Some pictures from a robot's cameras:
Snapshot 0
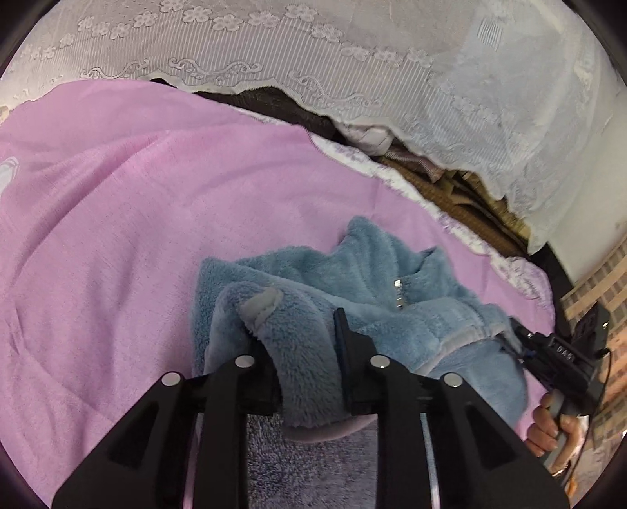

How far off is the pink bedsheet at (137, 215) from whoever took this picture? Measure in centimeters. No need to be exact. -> The depth is 15 centimetres.
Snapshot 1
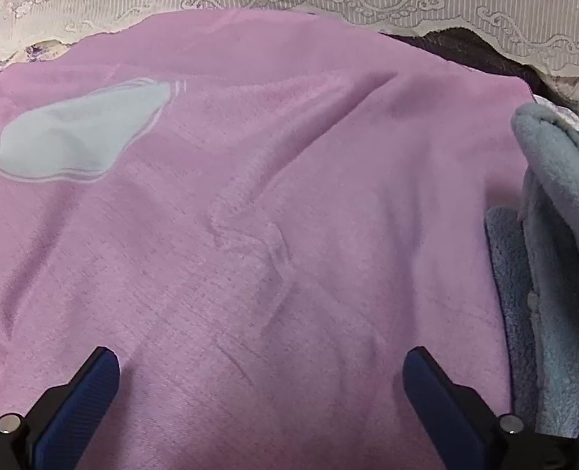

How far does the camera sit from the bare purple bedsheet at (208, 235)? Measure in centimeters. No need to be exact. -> Maybe 15 centimetres.
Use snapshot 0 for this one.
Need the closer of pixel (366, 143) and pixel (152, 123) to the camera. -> Pixel (152, 123) sits closer.
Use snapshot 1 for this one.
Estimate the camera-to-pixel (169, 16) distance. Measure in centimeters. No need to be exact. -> I'd say 41 centimetres.
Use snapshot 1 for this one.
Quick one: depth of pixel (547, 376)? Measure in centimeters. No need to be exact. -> It's 11 centimetres away.
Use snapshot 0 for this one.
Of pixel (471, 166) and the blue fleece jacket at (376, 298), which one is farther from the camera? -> My answer is pixel (471, 166).
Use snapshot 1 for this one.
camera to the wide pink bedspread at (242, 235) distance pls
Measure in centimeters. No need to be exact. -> That's 15 centimetres.
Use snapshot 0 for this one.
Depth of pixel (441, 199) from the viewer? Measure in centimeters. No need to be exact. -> I'd say 47 centimetres.
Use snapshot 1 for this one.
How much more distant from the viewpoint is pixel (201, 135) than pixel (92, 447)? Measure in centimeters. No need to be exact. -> 11 centimetres, approximately.
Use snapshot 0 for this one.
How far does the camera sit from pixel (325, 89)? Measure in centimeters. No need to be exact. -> Pixel (325, 89) sits about 35 centimetres away.
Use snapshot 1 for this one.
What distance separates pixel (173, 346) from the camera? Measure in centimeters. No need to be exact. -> 12 centimetres.
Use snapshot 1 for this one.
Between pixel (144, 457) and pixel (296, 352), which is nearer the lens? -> Looks like pixel (144, 457).
